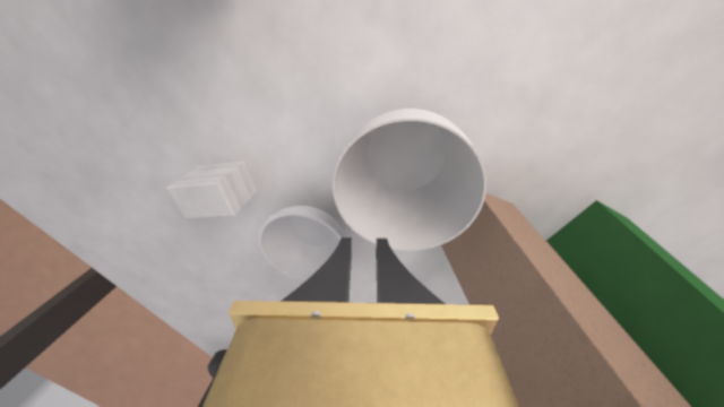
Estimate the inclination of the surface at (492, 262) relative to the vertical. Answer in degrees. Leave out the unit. 18
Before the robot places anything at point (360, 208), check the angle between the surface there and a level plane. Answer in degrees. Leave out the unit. 83
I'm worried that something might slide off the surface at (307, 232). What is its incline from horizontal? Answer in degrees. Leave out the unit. 0
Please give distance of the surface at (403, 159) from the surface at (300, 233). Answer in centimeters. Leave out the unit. 13
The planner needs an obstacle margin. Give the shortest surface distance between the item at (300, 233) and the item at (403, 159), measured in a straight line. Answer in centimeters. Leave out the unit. 4
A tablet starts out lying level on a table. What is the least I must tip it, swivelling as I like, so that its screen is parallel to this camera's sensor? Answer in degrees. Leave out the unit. 33
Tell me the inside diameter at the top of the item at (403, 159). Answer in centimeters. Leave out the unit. 9
